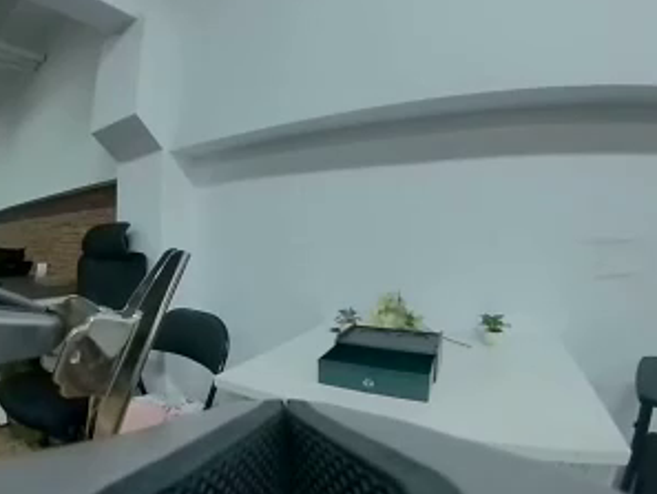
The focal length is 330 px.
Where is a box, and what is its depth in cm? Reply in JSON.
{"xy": [386, 375], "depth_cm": 61.2}
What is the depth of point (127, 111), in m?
1.343
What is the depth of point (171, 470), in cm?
6.6
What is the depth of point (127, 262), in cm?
145.4
